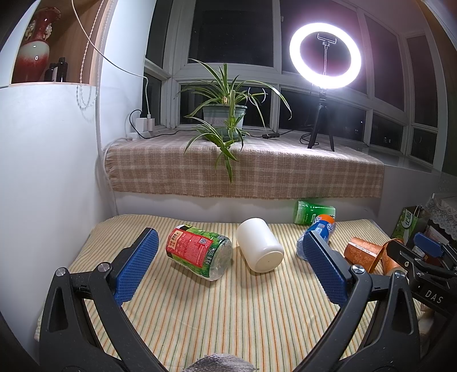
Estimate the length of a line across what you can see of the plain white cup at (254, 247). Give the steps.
Physical size ≈ 6.8 cm
Edge pixels: (243, 256), (273, 234)
Size in the image = sqrt((273 - 243)^2 + (256 - 234)^2) = 37 px
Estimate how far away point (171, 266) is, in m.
0.30
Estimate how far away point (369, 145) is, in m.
1.15
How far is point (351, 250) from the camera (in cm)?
29.4
